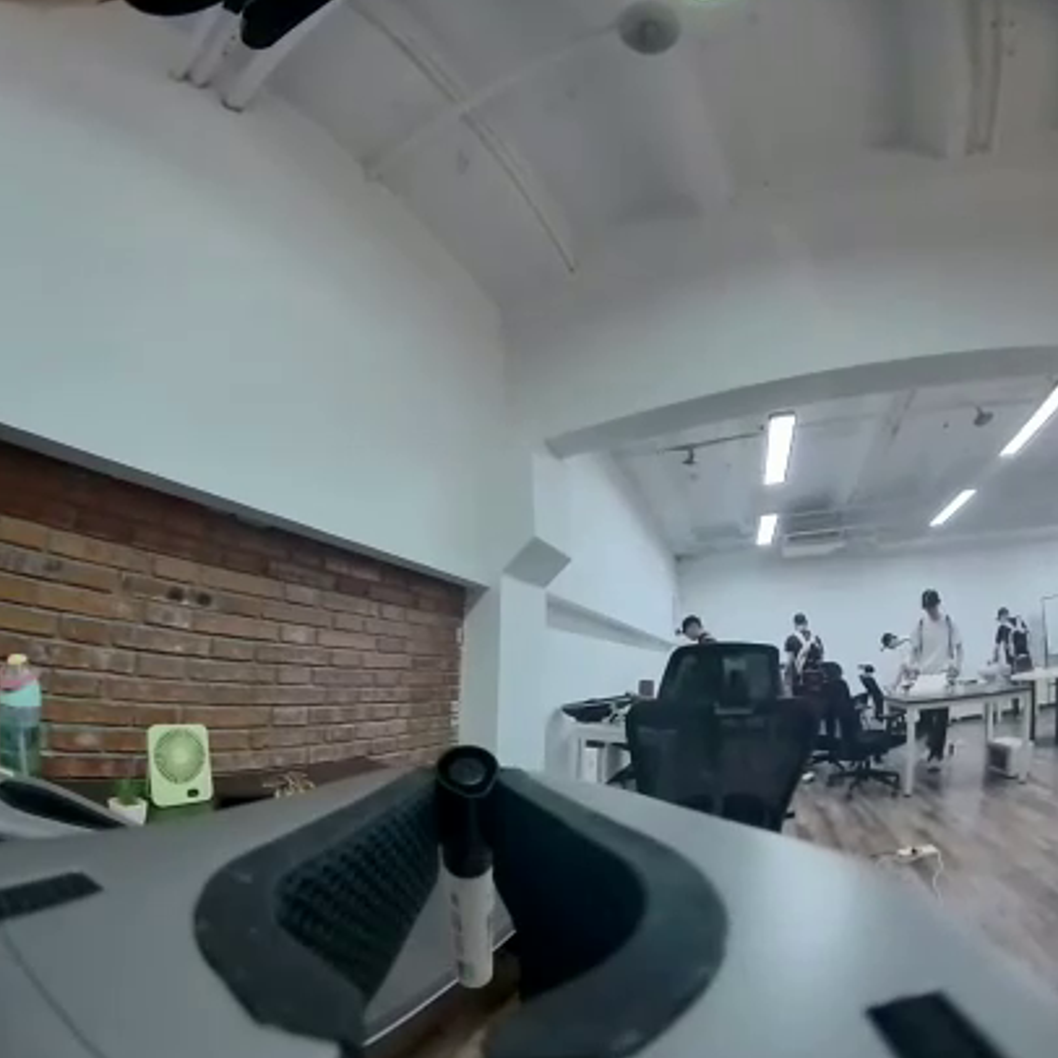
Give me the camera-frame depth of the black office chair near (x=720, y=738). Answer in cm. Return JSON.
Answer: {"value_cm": 86.6}
